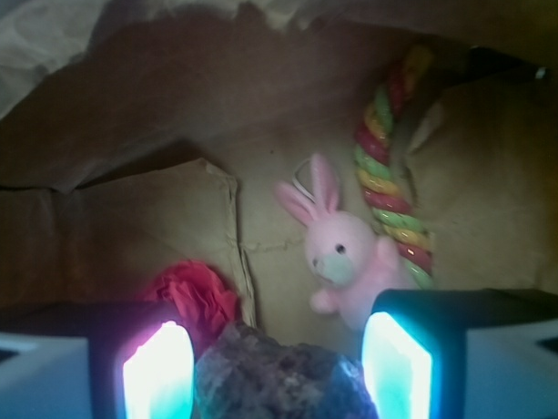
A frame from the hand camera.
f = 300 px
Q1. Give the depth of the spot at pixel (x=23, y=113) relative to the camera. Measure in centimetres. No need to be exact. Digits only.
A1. 10

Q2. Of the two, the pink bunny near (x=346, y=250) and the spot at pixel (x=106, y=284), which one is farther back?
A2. spot at pixel (x=106, y=284)

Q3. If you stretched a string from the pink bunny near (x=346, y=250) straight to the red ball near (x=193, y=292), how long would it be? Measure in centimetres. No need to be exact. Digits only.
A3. 7

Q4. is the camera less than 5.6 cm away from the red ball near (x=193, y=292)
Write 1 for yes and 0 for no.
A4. 0

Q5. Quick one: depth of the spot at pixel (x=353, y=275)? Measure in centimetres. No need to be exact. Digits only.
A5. 13

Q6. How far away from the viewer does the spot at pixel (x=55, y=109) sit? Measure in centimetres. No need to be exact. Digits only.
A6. 11

